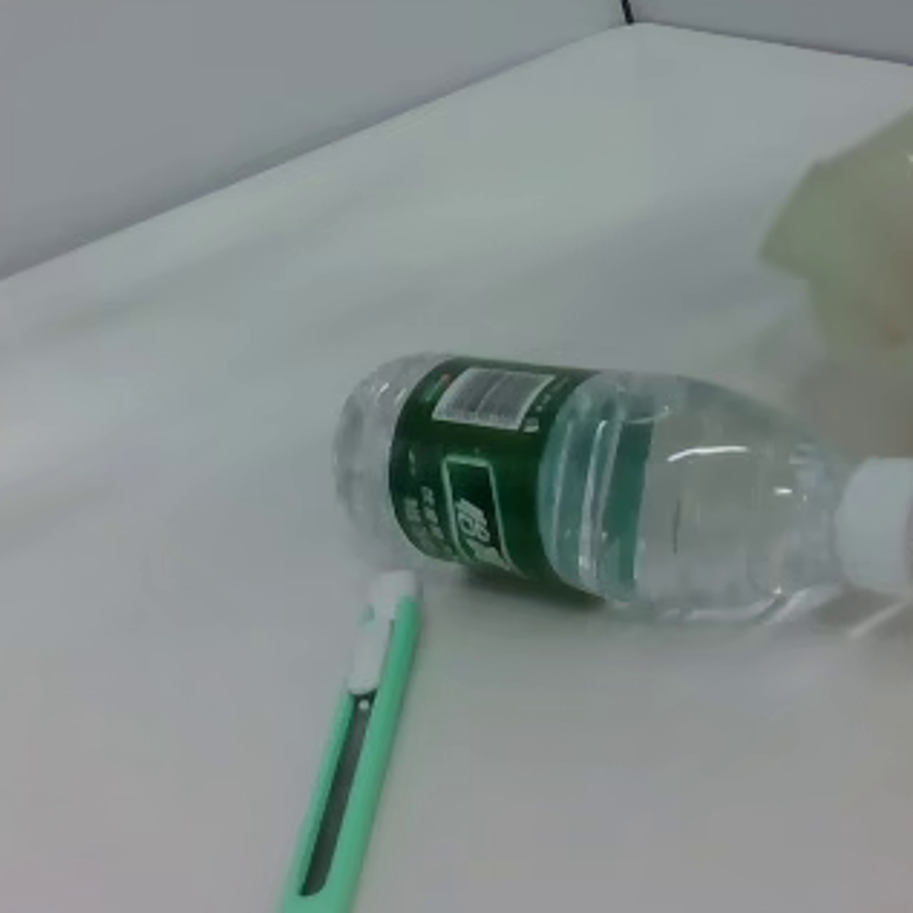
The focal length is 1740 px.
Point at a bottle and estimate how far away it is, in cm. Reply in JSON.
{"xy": [652, 493], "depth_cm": 43.9}
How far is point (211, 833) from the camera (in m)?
0.430
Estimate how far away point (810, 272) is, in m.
0.521
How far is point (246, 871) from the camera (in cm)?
41.4
